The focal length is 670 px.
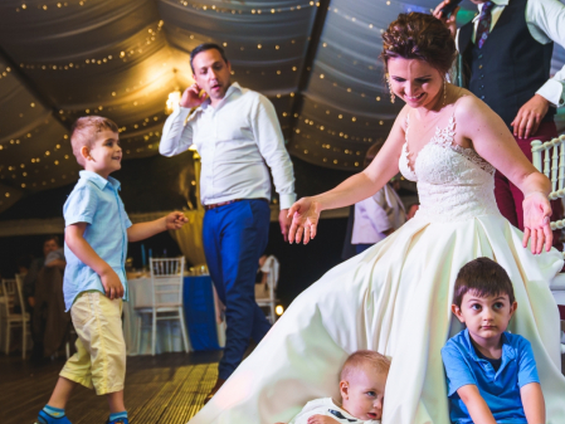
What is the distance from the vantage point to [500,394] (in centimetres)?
164

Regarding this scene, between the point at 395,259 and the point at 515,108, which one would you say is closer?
the point at 395,259

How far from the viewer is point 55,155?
11.4m

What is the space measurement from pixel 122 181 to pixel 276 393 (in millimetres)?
12041

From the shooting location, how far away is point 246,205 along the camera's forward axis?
2904 millimetres

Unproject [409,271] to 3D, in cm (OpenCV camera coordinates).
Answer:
(33, 16, 181)

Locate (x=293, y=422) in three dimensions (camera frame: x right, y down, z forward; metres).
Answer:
(0.03, 0.53, 1.69)

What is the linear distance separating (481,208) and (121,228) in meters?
1.31

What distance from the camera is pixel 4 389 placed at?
4.20 meters

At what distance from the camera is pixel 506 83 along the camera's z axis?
98.6 inches

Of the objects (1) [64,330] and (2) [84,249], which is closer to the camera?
(2) [84,249]

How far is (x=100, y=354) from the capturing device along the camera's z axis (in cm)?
230

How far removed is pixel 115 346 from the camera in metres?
2.33

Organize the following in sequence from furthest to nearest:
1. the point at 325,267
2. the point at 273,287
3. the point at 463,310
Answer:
the point at 325,267 → the point at 273,287 → the point at 463,310

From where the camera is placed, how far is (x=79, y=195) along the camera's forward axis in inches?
93.4

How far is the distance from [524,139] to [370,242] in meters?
2.07

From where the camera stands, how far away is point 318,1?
6687 millimetres

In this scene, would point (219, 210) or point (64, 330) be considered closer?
point (219, 210)

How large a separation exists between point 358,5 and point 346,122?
3814 millimetres

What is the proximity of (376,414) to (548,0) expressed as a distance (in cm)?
159

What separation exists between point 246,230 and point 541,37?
1.34 m

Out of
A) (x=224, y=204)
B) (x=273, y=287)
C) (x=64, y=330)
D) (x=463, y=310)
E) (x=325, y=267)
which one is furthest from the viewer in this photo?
(x=325, y=267)

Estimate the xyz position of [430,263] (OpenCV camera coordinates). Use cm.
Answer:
(38, 13, 176)
